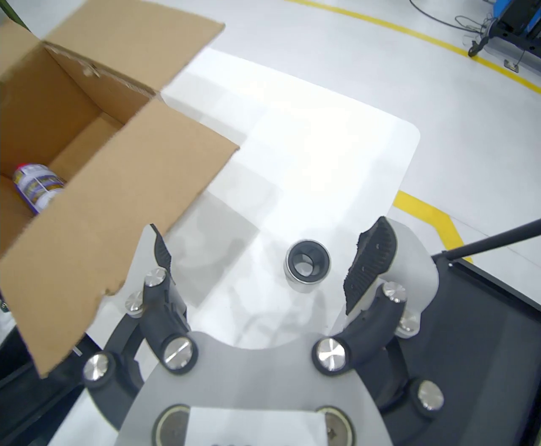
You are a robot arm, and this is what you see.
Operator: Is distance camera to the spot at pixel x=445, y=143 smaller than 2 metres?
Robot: yes
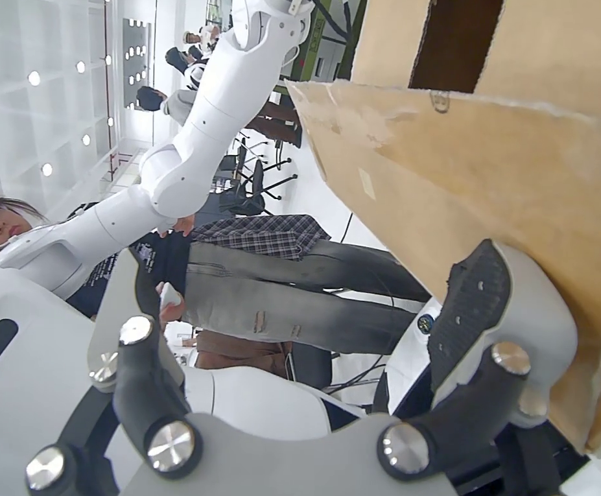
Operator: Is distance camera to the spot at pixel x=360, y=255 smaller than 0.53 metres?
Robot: no
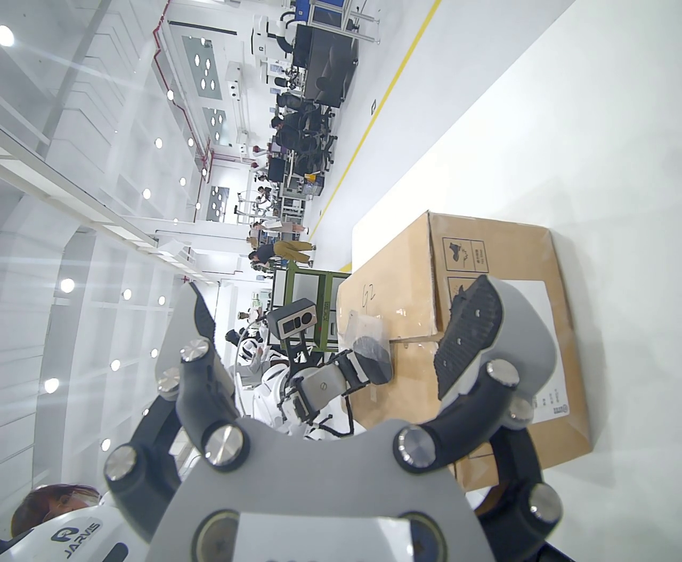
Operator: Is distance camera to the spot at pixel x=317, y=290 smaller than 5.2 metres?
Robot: yes
